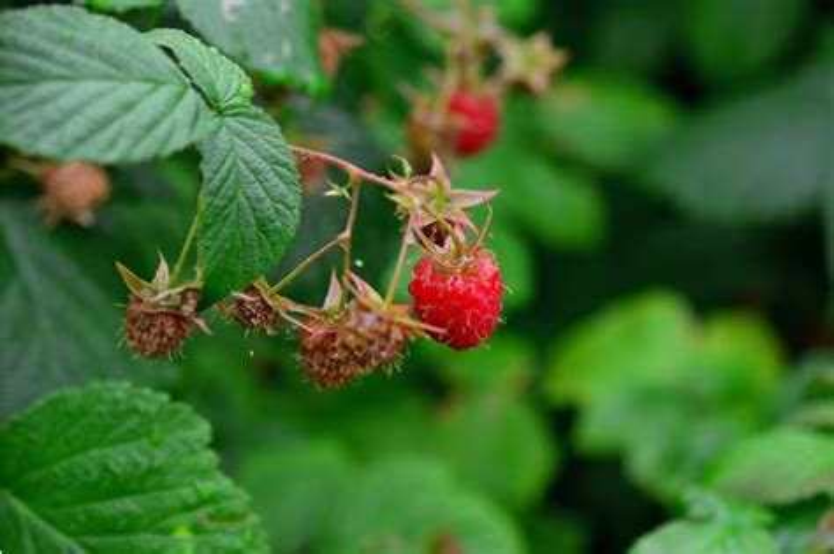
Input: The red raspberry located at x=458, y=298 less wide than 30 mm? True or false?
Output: true
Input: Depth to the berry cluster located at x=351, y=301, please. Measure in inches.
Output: 14.5 in
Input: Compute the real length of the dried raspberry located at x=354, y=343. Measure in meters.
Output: 0.020 m
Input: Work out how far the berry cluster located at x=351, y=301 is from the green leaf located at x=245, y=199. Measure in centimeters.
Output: 2.9 cm
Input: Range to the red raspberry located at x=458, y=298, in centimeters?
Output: 36.7 cm
